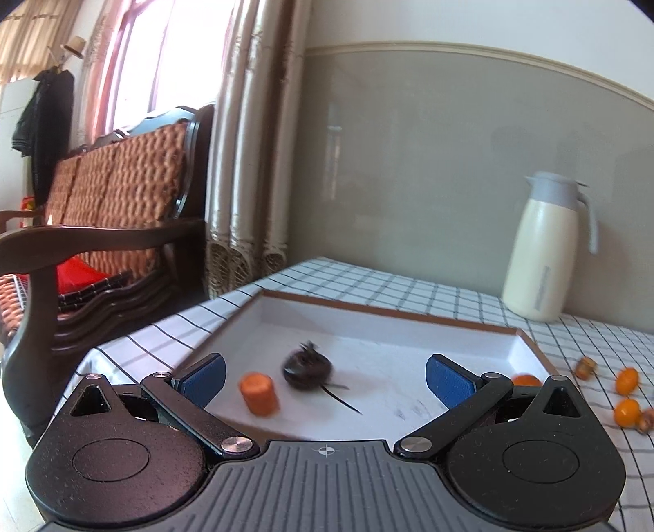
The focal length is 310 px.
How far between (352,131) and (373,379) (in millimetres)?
569

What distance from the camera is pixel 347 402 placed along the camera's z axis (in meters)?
0.245

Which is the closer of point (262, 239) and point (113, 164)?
point (262, 239)

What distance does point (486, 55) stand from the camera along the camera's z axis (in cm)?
46.3

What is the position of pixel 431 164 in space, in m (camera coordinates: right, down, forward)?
(0.220, -0.250, 0.586)

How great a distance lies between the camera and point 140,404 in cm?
7.8

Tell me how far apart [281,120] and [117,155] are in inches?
28.48

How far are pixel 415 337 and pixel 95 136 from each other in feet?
6.129

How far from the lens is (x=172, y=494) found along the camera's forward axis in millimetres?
41

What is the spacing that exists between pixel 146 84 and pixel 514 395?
65.61 inches

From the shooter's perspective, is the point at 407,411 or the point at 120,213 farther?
the point at 120,213

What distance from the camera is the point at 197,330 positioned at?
33.2 centimetres

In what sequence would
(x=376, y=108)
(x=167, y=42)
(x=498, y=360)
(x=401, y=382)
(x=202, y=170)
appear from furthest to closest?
(x=167, y=42)
(x=202, y=170)
(x=376, y=108)
(x=498, y=360)
(x=401, y=382)

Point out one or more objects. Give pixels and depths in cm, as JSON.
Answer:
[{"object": "white tray", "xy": [527, 348], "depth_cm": 28.5}, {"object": "dark fruit", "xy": [307, 365], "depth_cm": 25.4}]

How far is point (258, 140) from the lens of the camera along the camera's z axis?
2.004ft

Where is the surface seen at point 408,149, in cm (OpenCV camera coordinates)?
(17.6, -28.6, 60.0)

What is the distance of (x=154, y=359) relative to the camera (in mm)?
264

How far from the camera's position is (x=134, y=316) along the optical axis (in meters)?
0.595
